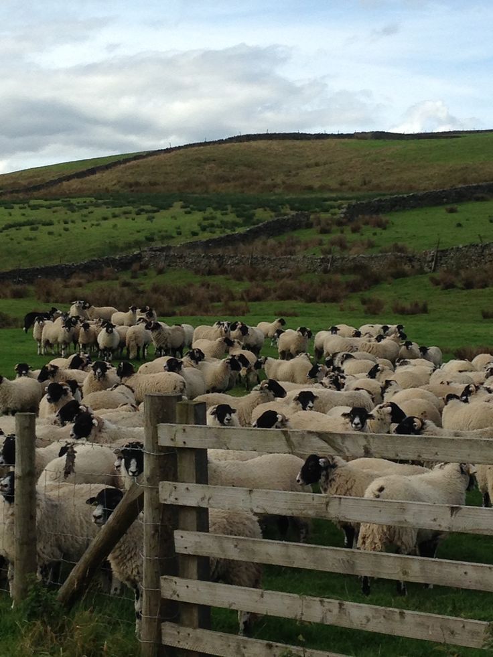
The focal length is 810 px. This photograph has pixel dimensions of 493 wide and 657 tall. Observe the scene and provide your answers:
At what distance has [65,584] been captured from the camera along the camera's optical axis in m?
6.59

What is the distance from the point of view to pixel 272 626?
7324 mm

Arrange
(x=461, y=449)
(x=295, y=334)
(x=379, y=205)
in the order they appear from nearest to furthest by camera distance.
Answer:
(x=461, y=449) < (x=295, y=334) < (x=379, y=205)

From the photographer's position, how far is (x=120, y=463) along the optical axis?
29.4 ft

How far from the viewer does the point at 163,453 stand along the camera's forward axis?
5992 millimetres

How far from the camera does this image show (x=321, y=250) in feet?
154

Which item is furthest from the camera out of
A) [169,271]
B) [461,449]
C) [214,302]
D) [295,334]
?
[169,271]

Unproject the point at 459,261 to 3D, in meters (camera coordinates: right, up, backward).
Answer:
(11.11, 3.50, -42.47)

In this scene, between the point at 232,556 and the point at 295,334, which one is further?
the point at 295,334

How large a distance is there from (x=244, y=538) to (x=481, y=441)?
177 centimetres

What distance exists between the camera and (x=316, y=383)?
19.5 meters

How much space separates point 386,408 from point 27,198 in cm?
6879

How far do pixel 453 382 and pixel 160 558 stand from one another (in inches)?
537

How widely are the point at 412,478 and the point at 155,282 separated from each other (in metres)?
34.9

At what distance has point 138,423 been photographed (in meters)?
13.5

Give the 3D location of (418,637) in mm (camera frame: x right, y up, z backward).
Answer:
(1094, -1971, -5176)

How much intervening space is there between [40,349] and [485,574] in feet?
83.6

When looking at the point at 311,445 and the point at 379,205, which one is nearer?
the point at 311,445

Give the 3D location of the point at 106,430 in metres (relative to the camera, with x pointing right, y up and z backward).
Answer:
(-2.07, -1.51, -12.04)

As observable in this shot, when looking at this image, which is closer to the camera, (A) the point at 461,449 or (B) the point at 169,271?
(A) the point at 461,449

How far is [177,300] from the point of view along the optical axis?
38.6m

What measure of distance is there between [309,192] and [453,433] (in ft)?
217

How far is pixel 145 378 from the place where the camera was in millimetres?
18547
